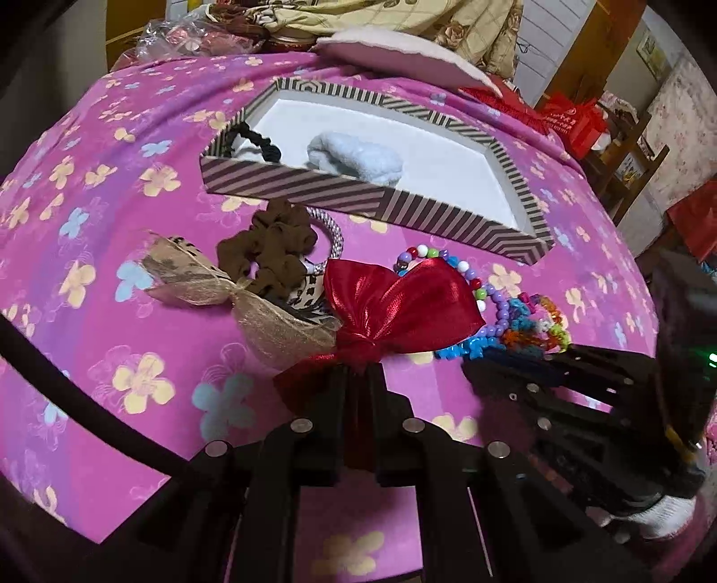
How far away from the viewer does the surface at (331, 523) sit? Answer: approx. 11.2 centimetres
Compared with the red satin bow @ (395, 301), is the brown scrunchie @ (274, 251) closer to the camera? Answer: no
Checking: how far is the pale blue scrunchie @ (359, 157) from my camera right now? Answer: approx. 18.5 centimetres
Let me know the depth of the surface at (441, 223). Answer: approx. 21.4 centimetres
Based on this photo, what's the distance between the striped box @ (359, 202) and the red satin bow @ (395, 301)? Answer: approx. 10.5 centimetres
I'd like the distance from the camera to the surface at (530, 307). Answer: approx. 21.4 centimetres
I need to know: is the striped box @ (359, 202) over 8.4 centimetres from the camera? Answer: yes
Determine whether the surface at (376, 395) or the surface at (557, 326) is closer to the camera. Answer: the surface at (376, 395)
